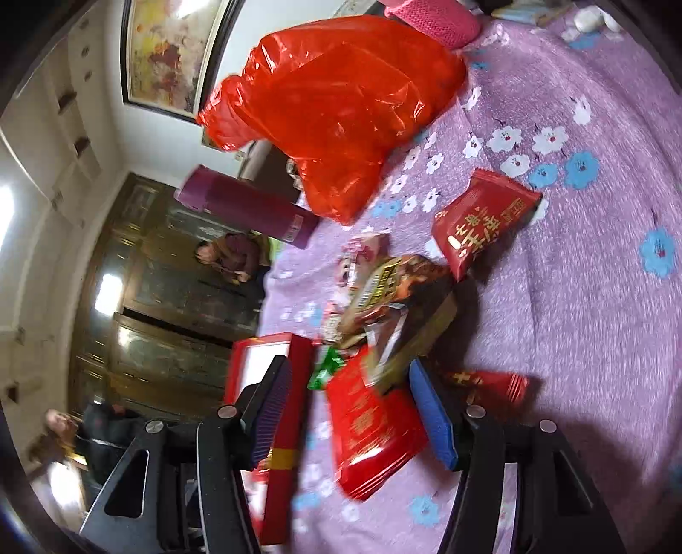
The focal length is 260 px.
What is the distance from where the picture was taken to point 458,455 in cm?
6.2

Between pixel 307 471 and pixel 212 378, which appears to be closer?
pixel 307 471

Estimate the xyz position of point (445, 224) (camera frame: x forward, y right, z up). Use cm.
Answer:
(14.6, 5.9, 4.1)

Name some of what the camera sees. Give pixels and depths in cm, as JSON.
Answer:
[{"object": "long red packet", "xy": [371, 426], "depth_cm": 11.9}]

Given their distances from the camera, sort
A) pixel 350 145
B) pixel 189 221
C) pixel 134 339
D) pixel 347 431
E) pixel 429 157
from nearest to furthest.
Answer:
pixel 347 431 → pixel 429 157 → pixel 350 145 → pixel 134 339 → pixel 189 221

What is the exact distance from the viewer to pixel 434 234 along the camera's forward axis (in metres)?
0.16

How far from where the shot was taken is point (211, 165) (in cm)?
245.8

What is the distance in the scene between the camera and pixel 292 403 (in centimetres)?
25.4

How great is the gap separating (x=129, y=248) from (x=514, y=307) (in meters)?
3.72

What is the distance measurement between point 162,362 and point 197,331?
2.076 ft

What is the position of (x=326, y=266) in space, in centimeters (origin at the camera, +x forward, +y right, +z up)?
(29.9, -2.4, 3.1)

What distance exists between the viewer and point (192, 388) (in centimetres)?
269.2

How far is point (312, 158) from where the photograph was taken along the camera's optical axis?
256mm

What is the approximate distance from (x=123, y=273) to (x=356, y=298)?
3558 millimetres

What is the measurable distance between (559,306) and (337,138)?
9.53 inches

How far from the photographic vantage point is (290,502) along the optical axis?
0.22 metres

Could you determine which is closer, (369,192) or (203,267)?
(369,192)

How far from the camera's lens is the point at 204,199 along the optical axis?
1.057ft
